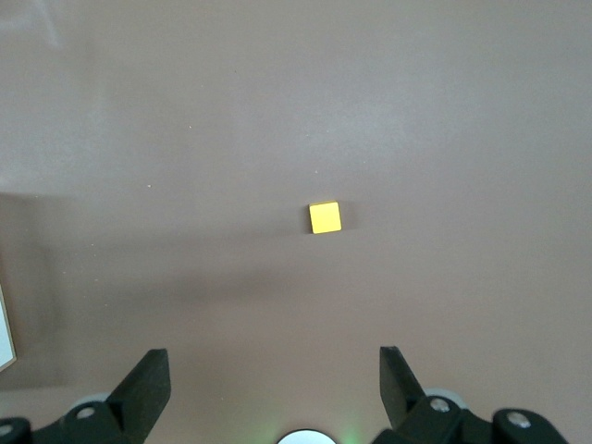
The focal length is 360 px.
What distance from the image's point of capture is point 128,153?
0.664m

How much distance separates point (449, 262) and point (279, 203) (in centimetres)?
34.0

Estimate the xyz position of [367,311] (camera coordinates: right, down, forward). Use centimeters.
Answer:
(13.5, 17.1, 69.8)

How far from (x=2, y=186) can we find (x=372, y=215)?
708 millimetres

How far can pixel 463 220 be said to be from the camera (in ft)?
2.189

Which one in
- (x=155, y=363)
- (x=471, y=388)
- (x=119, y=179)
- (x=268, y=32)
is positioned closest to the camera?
(x=155, y=363)

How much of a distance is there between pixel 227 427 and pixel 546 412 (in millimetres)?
654

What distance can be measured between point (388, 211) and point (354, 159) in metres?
0.116

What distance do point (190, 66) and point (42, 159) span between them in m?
0.333

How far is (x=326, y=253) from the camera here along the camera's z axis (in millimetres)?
683

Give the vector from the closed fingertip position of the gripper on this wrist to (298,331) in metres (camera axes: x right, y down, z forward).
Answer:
(0.011, 0.154, 0.544)

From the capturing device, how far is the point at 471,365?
70.9 cm

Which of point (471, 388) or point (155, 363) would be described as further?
point (471, 388)

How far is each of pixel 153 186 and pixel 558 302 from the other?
80.7 cm

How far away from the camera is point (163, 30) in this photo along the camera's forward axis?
2.067 ft

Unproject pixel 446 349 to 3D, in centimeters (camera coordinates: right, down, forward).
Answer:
(29.3, 24.9, 70.5)

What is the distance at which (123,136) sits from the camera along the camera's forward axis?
660 millimetres

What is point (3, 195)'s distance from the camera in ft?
2.237

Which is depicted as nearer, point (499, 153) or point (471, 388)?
point (499, 153)

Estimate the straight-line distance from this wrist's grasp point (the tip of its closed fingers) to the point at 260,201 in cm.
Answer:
52.1

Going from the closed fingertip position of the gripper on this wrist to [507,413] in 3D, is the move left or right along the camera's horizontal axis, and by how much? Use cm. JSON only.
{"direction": "right", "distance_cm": 6.8}

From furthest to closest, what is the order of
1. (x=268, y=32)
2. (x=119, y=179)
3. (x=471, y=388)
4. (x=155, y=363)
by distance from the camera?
(x=471, y=388), (x=119, y=179), (x=268, y=32), (x=155, y=363)

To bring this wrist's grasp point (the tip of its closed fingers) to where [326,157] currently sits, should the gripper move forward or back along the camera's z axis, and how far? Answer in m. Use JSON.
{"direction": "forward", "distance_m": 0.492}

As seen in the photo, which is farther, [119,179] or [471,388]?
[471,388]

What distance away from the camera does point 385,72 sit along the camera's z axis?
63.1cm

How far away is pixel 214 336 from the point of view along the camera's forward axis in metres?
0.714

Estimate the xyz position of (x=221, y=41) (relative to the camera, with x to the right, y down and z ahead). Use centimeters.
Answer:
(-13.6, -32.3, 63.0)
